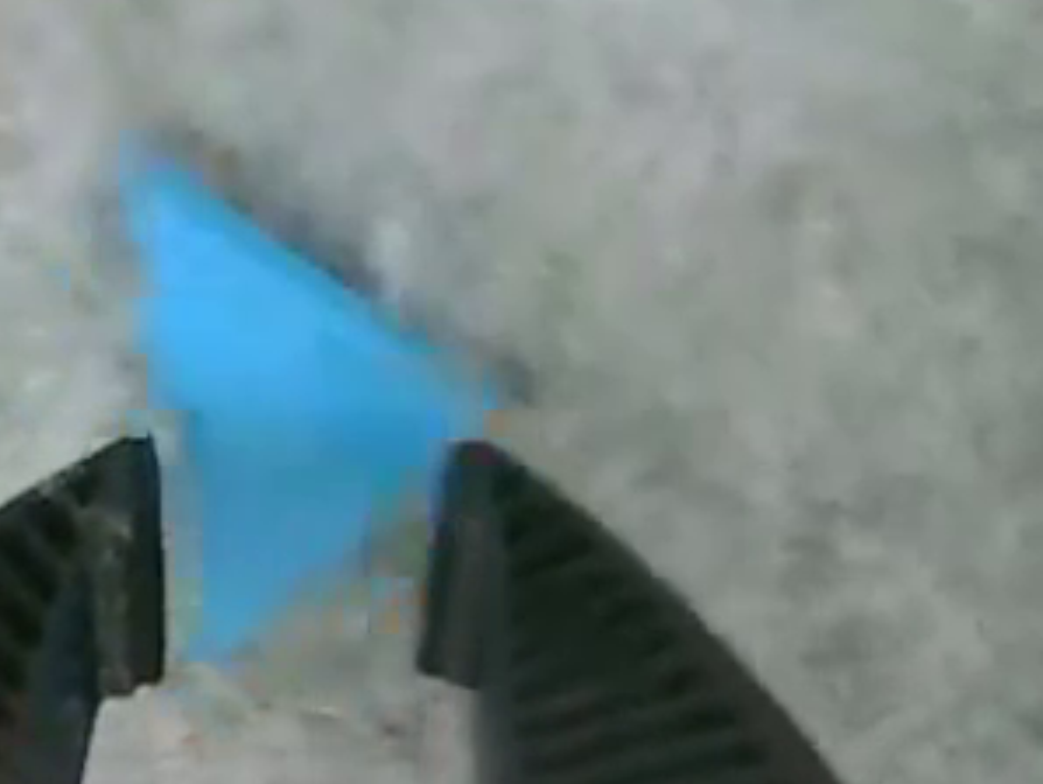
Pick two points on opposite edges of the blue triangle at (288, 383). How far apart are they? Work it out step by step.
Real span: about 2.5 cm
Edges: (152, 402), (454, 360)
Apparent span = sqrt((454 - 152)^2 + (402 - 360)^2) = 305 px
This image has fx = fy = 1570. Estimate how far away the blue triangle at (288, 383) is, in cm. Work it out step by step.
Distance from the camera = focal length * real span / apparent span = 1570 * 2.5 / 305 = 12.9 cm
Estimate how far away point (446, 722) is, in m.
0.147
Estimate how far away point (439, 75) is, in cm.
12.1
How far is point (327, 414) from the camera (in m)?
0.125
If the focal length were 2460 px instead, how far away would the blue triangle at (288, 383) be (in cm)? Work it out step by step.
Distance from the camera = focal length * real span / apparent span = 2460 * 2.5 / 305 = 20.2 cm
